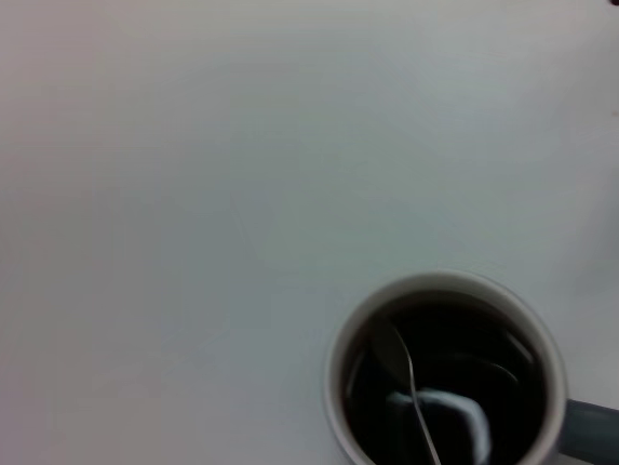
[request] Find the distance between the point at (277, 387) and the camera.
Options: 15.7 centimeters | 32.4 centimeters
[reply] 32.4 centimeters
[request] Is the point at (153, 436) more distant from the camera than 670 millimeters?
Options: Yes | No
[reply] No
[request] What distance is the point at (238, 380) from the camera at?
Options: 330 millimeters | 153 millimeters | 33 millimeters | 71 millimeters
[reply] 330 millimeters
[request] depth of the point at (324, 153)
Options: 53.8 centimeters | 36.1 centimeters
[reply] 36.1 centimeters
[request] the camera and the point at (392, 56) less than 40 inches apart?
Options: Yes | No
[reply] Yes
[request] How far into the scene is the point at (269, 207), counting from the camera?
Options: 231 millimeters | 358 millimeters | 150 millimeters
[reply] 358 millimeters
